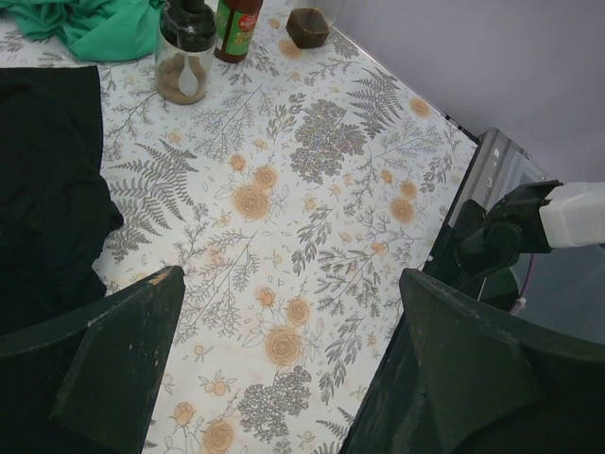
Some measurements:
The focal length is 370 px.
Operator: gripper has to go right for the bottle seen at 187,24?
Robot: No.
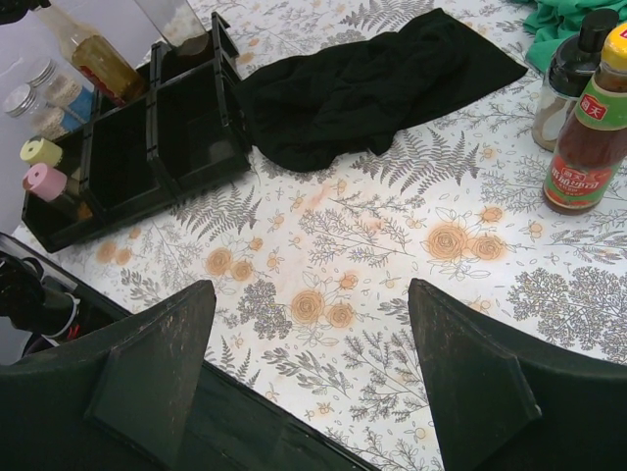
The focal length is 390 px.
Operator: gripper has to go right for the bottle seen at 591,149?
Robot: Yes.
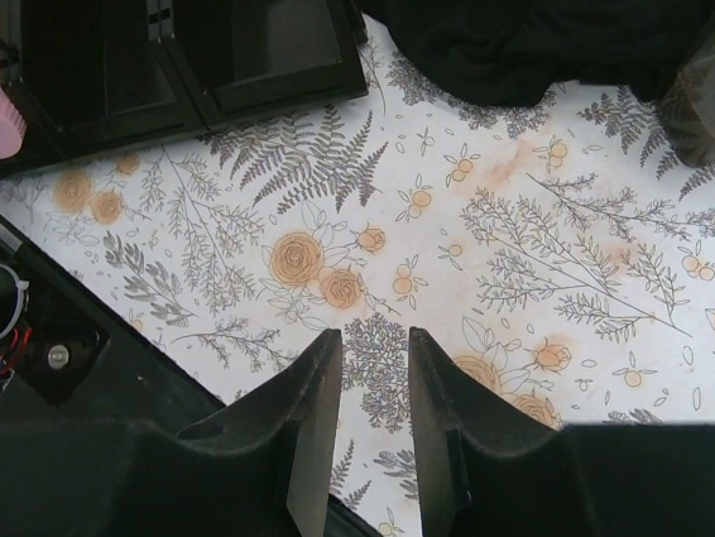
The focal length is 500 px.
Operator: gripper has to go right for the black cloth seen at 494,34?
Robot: Yes.
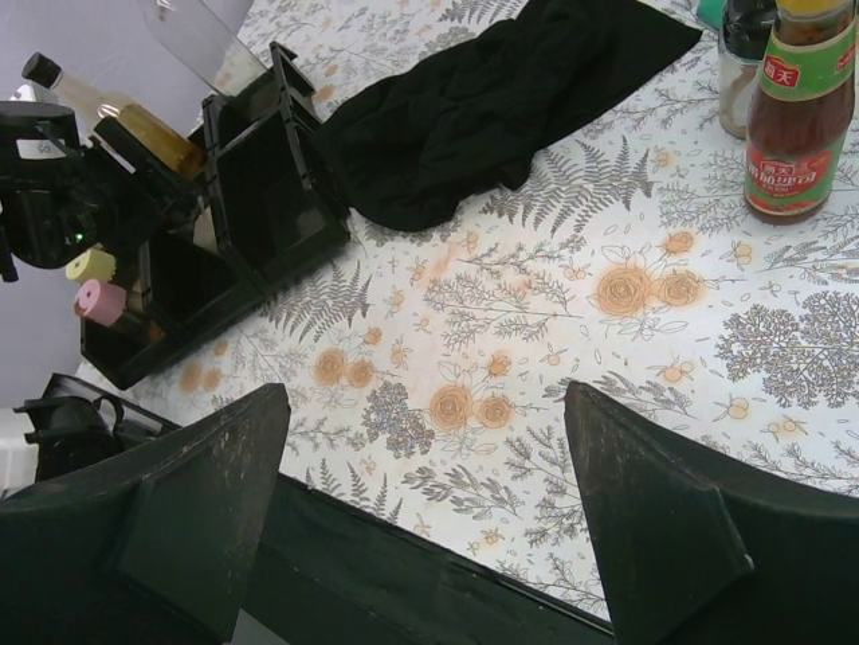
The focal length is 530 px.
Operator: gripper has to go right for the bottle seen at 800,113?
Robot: Yes.
